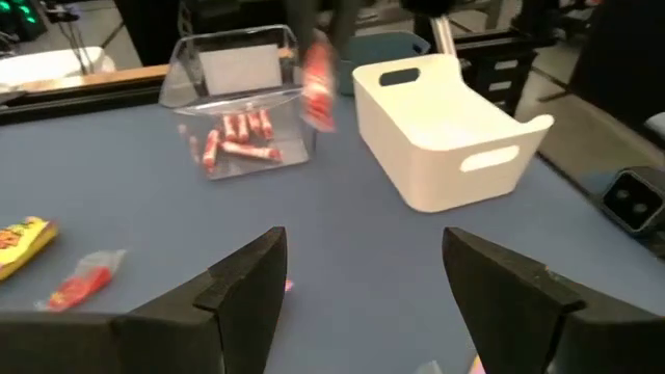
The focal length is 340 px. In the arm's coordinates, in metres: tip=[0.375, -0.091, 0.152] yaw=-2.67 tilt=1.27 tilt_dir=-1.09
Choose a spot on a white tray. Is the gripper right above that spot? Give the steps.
White tray: at (447, 130)
Going straight down, the gripper lands: below the image
Offset right in the image ≈ 0.127 m
Offset up in the image ≈ 0.313 m
Image right, in the arm's axes = (cos(yaw), sin(yaw)) = (cos(-2.67), sin(-2.67)) = (-0.891, -0.454)
Image up, in the arm's axes = (-sin(yaw), cos(yaw)) = (0.454, -0.891)
Move = offset right × image right + offset up × image up = 0.127 × (-0.891, -0.454) + 0.313 × (0.454, -0.891) = (0.029, -0.337) m
Goal = tip + move = (0.375, -0.091) + (0.029, -0.337) = (0.404, -0.428) m
Length of the move = √(0.029² + (-0.337)²) = 0.338 m
Lined up (within 0.02 m)? 0.338 ≥ 0.02, so no
